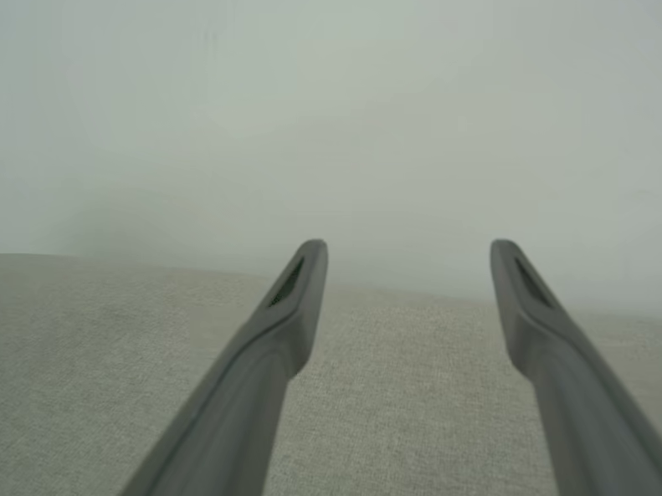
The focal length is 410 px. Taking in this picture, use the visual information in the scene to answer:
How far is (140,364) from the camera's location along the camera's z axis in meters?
0.351

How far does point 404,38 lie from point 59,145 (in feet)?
1.959

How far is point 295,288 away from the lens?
0.303 ft

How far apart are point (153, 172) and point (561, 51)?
23.75 inches

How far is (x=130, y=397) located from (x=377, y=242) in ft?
1.193

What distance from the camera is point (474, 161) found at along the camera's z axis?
49.0 cm

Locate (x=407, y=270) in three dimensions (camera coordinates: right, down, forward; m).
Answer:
(0.113, 0.033, 0.597)

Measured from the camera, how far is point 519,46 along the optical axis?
0.416 meters

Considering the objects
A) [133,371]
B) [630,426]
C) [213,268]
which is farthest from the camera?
[213,268]

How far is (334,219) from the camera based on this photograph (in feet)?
1.973

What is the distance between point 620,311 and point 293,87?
21.17 inches

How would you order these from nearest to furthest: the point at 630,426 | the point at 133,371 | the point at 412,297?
the point at 630,426, the point at 133,371, the point at 412,297

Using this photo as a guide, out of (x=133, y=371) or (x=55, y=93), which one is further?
(x=55, y=93)

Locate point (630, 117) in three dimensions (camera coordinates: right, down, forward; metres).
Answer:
(0.338, -0.149, 0.403)

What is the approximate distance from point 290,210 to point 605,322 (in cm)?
43.6

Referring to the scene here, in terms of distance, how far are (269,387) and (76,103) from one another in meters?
0.750

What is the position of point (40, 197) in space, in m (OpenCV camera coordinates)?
(-0.513, -0.092, 0.806)

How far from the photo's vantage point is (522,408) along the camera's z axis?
0.860ft

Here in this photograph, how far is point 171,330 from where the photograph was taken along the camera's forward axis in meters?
0.389

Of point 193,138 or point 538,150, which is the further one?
point 193,138

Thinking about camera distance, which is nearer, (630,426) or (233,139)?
(630,426)

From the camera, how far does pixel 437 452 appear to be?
0.802 ft

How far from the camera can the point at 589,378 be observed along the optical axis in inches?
2.45
